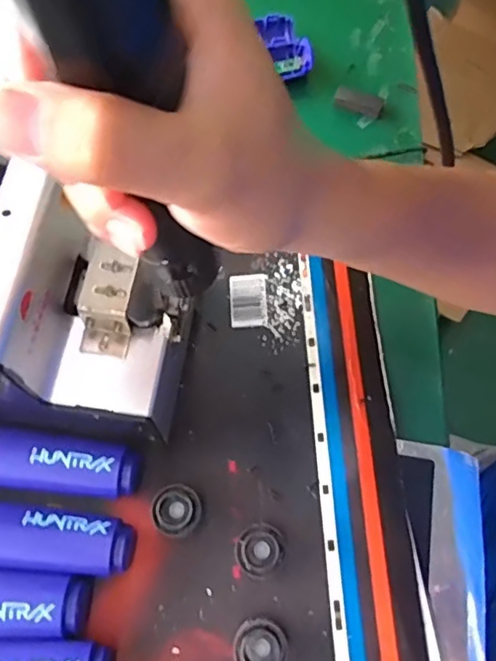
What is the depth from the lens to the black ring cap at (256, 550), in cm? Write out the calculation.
Opposite edges: (259, 523), (259, 576)
Real span across the line of sight: about 3.1 cm
Span in pixels = 576 - 523 = 53 px
Focal length: about 570 px
Distance from the camera = focal length * real span / span in pixels = 570 * 3.1 / 53 = 33.3 cm
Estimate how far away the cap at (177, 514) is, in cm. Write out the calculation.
Opposite edges: (177, 483), (177, 538)
Real span across the line of sight: about 3.2 cm
Span in pixels = 538 - 483 = 55 px
Distance from the camera = focal length * real span / span in pixels = 570 * 3.2 / 55 = 33.2 cm
